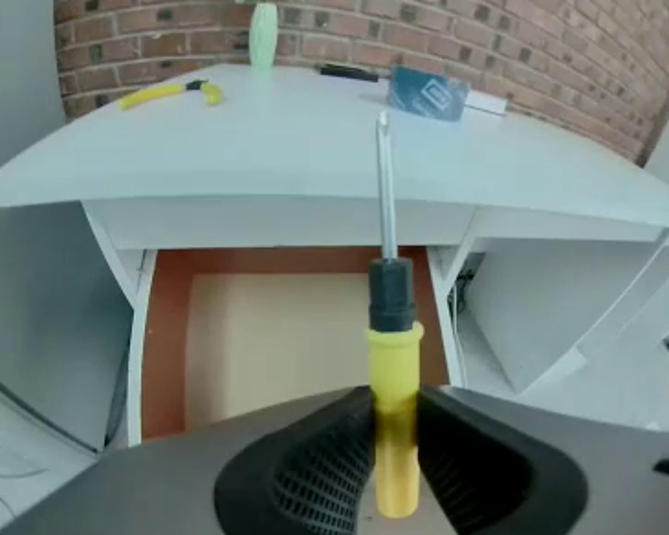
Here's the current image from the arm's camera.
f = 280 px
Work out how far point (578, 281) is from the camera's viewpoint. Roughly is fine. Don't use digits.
Fifty-three centimetres
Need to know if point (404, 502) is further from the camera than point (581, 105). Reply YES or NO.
NO
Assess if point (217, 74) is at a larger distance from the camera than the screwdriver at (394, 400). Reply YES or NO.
YES
